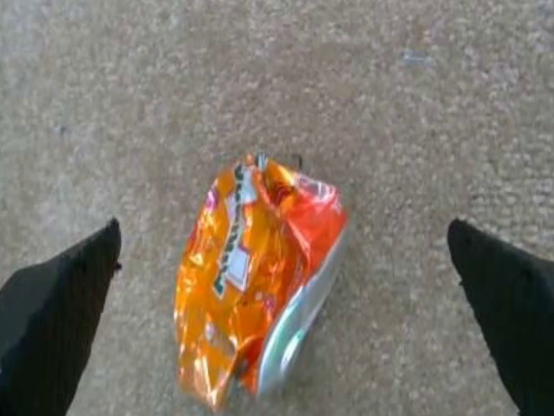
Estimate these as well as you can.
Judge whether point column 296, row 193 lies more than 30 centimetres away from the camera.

no

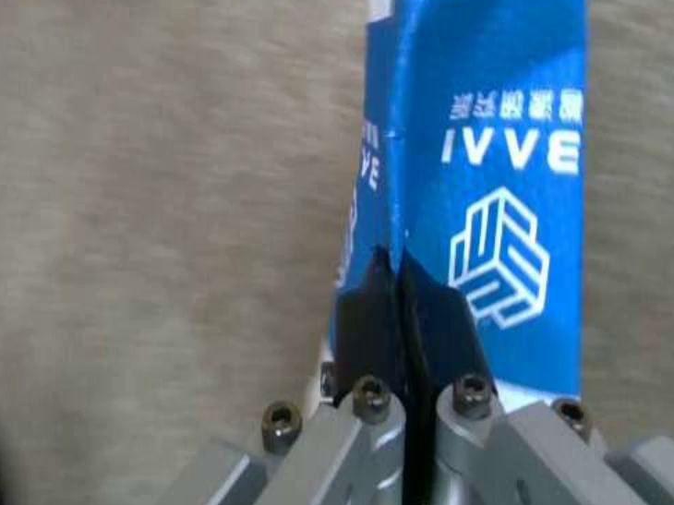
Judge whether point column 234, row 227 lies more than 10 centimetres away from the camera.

yes

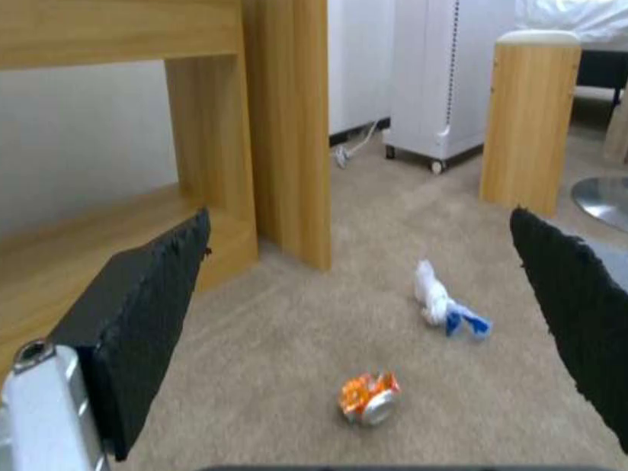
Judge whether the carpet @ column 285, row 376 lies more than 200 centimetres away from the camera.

no

